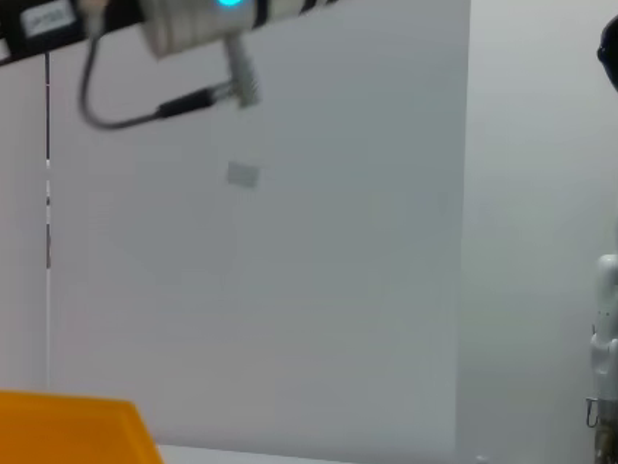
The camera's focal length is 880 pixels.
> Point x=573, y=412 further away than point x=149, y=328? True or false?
True
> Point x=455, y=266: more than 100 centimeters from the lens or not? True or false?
False
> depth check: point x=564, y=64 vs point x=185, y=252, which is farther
point x=564, y=64
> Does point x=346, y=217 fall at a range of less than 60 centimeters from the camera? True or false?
False
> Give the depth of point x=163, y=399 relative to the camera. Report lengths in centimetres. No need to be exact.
86
